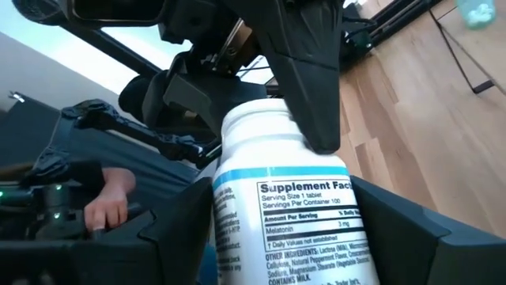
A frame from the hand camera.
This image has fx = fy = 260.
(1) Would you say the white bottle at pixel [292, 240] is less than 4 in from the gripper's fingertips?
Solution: Yes.
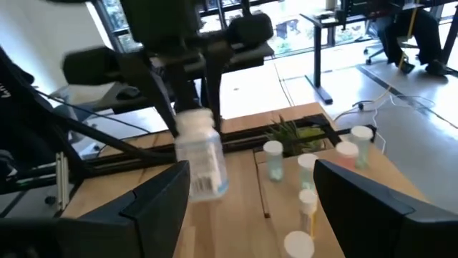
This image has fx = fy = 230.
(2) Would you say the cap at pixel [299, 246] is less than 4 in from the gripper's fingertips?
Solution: No.
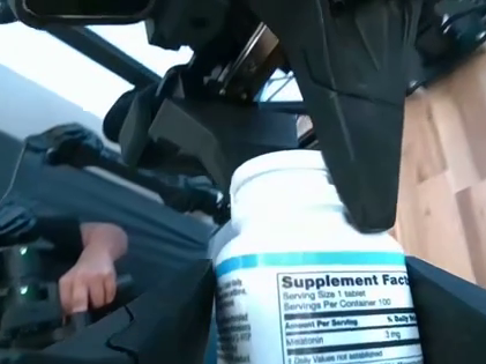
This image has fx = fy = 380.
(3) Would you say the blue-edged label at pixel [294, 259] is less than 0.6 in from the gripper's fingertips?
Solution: No.
